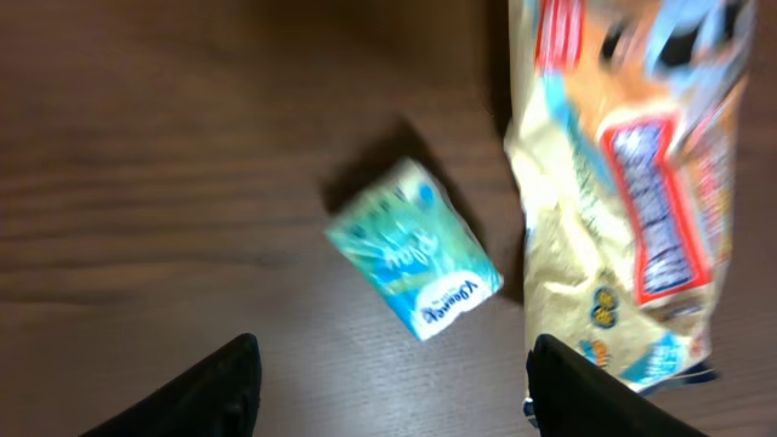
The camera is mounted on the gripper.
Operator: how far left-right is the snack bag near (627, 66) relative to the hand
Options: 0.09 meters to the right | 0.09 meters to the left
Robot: 0.09 meters to the right
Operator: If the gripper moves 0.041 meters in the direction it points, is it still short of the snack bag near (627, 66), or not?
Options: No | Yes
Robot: Yes
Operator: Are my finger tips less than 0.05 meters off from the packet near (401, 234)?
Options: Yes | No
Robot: No
